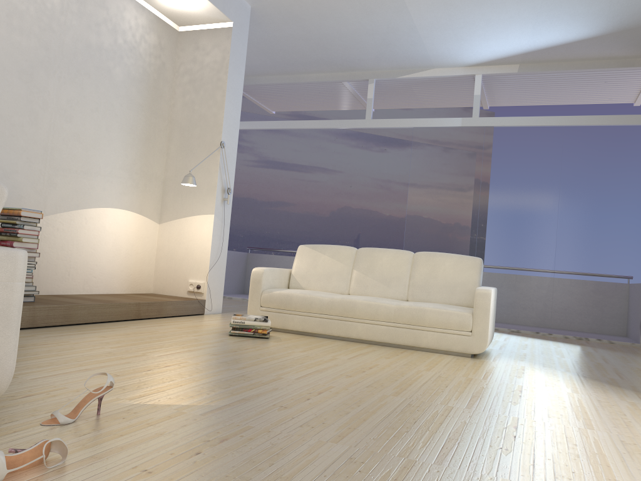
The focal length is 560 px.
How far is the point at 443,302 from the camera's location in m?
5.05

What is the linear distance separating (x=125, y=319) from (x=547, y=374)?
3.43 m

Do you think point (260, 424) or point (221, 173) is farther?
point (221, 173)

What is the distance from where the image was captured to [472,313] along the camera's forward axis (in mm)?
4463

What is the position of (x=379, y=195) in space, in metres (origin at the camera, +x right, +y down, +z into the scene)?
(1.46, -1.12, 13.67)

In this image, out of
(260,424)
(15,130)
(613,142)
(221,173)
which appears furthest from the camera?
(613,142)

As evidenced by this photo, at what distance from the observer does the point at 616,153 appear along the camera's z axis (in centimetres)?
701

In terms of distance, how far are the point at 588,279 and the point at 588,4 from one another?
10.7 feet

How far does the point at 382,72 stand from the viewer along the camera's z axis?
8.18m

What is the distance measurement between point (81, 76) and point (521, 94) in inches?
246

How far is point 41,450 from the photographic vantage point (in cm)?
153

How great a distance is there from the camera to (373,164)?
1363 cm

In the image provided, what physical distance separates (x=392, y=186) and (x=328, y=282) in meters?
8.67

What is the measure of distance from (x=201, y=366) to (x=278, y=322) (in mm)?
1934

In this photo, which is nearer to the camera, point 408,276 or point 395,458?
point 395,458

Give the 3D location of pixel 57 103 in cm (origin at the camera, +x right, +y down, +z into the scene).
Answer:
(-231, -121, 487)

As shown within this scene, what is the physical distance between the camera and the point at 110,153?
18.1ft

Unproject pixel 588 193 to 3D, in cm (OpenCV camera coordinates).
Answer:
(342, -60, 709)

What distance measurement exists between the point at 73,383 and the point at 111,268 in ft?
11.0

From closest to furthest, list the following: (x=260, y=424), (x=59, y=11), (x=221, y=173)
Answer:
(x=260, y=424)
(x=59, y=11)
(x=221, y=173)

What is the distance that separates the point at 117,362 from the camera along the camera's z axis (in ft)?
9.87

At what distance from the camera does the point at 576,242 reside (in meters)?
7.09

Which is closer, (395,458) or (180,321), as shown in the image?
(395,458)
